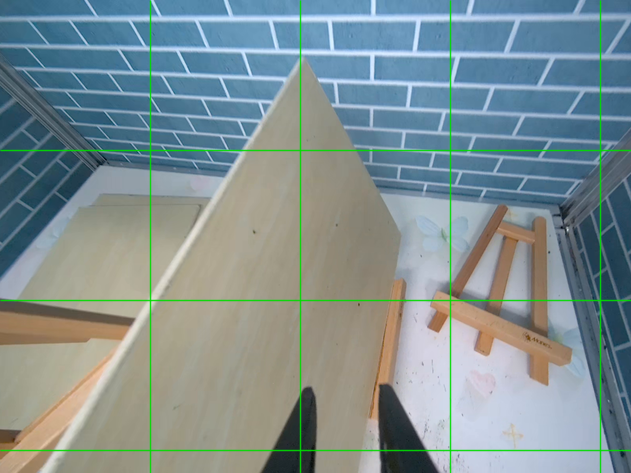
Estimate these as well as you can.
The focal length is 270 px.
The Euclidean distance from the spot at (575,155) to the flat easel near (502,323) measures 32.6 cm.
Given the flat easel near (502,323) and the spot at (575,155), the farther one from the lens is the spot at (575,155).
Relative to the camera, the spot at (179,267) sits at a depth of 16.6 cm.
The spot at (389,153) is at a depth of 54.8 cm.
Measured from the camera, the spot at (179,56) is 51.1 cm away.
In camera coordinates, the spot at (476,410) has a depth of 36.3 cm.
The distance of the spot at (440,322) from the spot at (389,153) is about 32.5 cm.
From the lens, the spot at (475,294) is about 44.9 cm away.
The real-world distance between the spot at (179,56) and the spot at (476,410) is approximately 73.6 cm.
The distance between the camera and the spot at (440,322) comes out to 42.0 cm.
